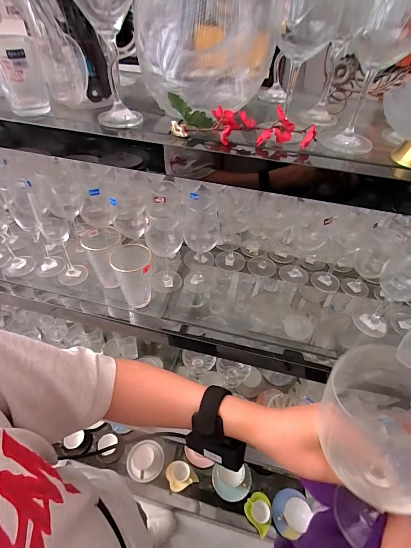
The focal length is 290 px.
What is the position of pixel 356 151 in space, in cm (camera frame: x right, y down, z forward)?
(23.2, -18.9, 44.4)

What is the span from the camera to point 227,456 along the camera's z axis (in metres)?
0.336

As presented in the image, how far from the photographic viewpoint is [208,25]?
0.488 m

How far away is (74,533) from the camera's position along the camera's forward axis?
0.252 metres

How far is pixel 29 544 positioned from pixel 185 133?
0.471 metres

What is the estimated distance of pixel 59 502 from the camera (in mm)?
238

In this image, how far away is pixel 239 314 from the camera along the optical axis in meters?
1.027

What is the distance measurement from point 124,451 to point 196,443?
3.305 feet

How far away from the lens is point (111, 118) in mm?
466

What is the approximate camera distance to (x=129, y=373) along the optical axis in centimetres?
35.4

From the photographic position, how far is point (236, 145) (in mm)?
453

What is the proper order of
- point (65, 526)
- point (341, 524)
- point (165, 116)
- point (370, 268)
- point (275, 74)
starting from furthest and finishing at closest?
point (370, 268), point (275, 74), point (165, 116), point (341, 524), point (65, 526)

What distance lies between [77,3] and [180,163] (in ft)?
1.068

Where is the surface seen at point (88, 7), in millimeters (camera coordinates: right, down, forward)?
(-158, -362, 392)

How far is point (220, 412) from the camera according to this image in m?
0.315

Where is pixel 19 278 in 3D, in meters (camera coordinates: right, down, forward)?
(-0.439, 0.011, 0.684)

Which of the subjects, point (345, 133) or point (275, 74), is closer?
point (345, 133)

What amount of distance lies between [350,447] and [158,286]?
1.659 feet

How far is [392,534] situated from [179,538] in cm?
238.0

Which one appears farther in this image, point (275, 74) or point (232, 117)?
point (275, 74)

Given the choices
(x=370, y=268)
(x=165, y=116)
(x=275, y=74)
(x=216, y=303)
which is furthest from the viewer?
(x=216, y=303)

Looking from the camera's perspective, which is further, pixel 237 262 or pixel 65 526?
pixel 237 262

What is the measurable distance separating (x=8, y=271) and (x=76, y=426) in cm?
50.9
